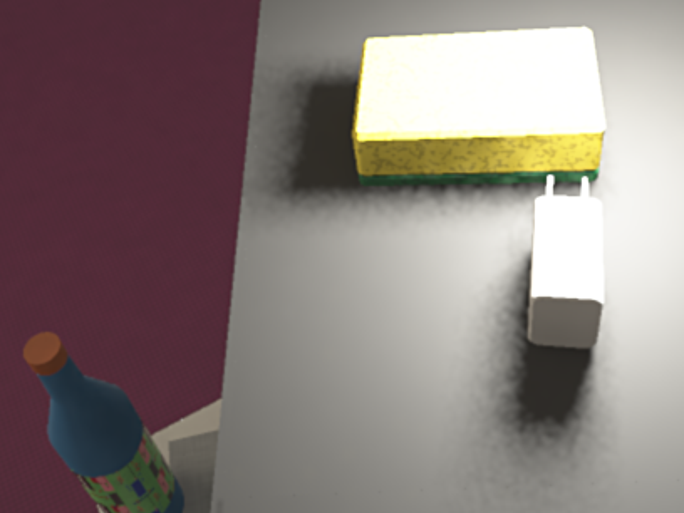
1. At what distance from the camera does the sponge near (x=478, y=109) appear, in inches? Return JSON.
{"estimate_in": 14.3}
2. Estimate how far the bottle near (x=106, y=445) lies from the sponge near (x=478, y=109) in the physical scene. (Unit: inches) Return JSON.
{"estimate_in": 20.9}
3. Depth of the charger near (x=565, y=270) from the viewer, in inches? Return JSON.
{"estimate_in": 12.2}
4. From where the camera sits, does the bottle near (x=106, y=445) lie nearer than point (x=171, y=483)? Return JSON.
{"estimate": true}
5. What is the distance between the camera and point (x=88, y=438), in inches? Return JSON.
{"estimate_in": 30.1}
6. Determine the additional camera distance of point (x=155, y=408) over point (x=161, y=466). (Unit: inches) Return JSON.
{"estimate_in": 44.8}
